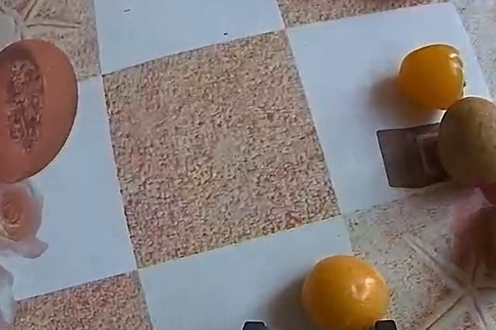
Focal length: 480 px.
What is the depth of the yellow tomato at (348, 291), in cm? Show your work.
True size ≈ 2.2 cm
Edge pixels: (315, 325), (373, 267)
Size in the image = √((373 - 315)² + (325 - 267)²) = 82 px
Depth = focal length × true size / size in the image = 480 × 2.2 / 82 = 12.9 cm
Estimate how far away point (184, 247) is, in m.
0.138
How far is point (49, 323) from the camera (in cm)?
13.0
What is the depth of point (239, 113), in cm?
14.7
